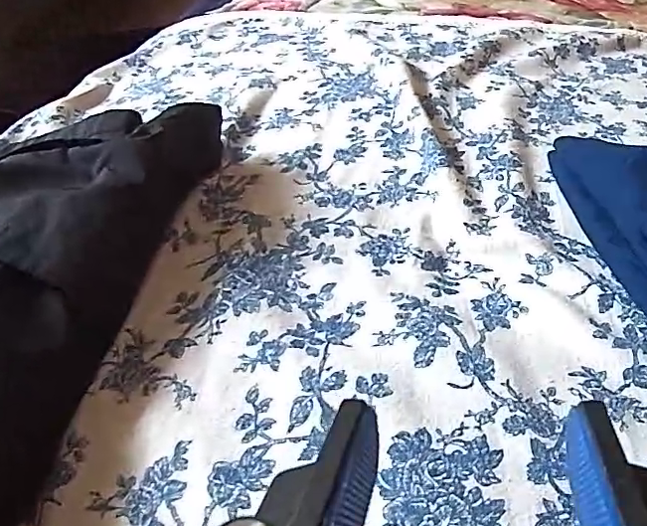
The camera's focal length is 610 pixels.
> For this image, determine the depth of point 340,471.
3.8 inches
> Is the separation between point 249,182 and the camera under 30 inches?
Yes
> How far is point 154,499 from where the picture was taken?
9.0 inches
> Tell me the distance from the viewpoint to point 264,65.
25.8 inches
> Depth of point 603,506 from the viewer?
3.1 inches
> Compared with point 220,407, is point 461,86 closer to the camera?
No
